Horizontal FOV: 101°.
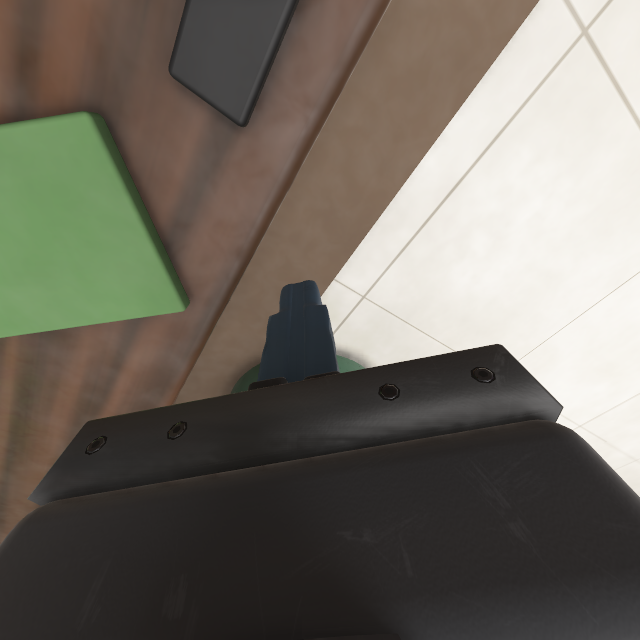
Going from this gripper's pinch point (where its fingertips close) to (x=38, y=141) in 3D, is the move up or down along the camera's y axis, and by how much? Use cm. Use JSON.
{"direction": "up", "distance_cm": 10.2}

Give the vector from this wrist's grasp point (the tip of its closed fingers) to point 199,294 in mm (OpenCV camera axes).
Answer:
(-107, -12, 104)

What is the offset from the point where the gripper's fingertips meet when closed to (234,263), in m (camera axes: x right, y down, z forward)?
(-0.068, -0.039, 0.089)

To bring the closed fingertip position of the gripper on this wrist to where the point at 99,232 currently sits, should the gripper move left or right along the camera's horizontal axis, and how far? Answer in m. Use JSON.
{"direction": "left", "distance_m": 0.159}

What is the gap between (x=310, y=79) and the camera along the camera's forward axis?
17.4cm

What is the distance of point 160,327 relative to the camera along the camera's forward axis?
10.80 inches

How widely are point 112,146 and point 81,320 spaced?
15.6cm

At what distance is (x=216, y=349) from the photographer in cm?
76.5

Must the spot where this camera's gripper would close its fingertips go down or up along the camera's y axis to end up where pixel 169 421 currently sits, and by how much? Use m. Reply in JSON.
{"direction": "down", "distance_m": 0.038}

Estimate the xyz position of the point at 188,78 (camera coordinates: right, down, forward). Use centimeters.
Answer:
(-8.0, -14.6, 15.9)

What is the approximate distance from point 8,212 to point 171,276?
111mm

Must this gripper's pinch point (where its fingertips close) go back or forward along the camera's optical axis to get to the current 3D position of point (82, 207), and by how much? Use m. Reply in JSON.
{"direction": "forward", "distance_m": 0.040}

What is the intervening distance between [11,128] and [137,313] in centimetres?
14.0

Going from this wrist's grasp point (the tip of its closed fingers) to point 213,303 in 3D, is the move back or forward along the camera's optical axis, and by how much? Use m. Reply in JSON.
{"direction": "forward", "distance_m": 0.111}

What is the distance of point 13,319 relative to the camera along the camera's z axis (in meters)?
0.239

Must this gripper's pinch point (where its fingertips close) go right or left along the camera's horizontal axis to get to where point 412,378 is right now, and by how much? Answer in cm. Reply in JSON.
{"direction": "right", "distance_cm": 3.2}

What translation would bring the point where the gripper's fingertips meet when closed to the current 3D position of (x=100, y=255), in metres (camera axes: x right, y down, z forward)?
(-0.166, -0.039, 0.060)

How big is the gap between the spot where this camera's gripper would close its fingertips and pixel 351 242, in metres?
0.499

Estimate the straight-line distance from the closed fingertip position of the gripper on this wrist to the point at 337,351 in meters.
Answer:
0.669

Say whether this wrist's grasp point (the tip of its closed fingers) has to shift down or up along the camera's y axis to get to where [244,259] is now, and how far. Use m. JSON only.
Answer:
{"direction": "up", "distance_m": 0.042}
